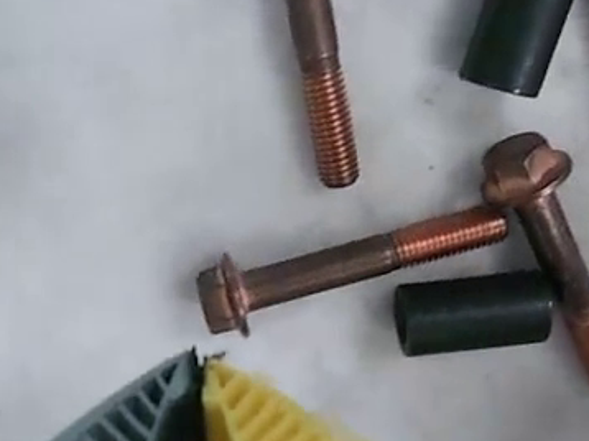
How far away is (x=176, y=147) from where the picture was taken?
0.591 ft

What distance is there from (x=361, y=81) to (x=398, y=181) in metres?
0.026

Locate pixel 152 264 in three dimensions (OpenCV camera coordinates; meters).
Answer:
(-0.036, 0.011, 0.187)

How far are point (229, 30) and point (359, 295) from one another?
73 mm

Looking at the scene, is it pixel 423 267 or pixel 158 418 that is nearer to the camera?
pixel 158 418

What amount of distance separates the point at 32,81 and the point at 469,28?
103 mm

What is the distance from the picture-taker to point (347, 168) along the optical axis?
17.8cm

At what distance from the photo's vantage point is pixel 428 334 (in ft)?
0.593

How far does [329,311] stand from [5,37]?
0.339 feet

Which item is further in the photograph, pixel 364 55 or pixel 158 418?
pixel 364 55

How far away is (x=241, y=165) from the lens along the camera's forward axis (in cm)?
18.2

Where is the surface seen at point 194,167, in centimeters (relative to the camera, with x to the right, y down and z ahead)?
(-2.4, -1.3, 18.2)

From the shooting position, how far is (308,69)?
0.563 feet

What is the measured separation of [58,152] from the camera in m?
0.179

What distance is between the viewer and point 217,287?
0.586 feet

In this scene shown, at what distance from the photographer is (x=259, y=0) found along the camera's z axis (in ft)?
0.570

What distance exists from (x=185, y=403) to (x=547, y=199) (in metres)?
0.104

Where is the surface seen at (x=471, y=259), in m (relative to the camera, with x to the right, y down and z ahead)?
(0.045, 0.010, 0.190)

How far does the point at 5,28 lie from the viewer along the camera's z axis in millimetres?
172

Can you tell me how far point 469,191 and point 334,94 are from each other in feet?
0.141
